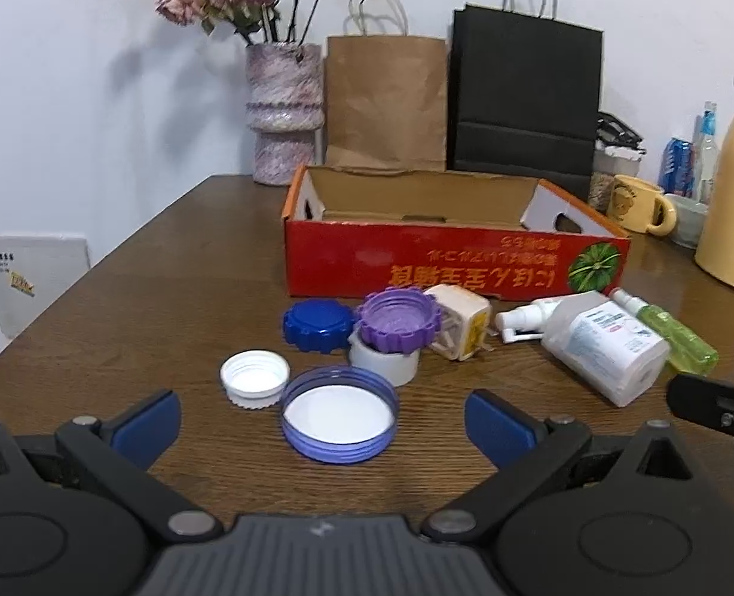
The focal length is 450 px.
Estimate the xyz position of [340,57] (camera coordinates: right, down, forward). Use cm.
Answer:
(-3.9, -42.1, 70.2)

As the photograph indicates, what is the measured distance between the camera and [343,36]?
0.69 m

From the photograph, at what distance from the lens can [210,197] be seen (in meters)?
0.67

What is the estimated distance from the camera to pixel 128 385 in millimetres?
269

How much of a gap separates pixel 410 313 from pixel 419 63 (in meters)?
0.57

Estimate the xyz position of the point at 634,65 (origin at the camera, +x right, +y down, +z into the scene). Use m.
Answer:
(0.572, -0.471, 0.715)

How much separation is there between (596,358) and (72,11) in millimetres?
1088

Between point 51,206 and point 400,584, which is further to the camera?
point 51,206

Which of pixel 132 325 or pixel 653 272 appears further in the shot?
pixel 653 272

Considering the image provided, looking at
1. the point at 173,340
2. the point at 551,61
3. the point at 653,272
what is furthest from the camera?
the point at 551,61

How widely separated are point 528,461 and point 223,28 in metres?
0.88

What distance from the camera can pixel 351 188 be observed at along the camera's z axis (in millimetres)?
580

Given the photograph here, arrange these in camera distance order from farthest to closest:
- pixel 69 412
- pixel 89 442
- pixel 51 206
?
pixel 51 206, pixel 69 412, pixel 89 442

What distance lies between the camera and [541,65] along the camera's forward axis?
2.081ft

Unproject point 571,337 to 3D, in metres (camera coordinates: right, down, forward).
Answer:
(0.150, 0.029, 0.301)

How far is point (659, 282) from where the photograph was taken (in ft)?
1.58

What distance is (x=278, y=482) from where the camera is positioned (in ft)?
0.71

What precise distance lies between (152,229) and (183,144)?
37.0cm

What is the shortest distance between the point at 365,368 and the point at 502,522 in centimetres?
22.9

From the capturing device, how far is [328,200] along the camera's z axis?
0.58m

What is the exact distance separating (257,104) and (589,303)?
0.58 meters

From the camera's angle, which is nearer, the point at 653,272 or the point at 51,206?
the point at 653,272

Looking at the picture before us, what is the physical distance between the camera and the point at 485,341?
1.146 feet
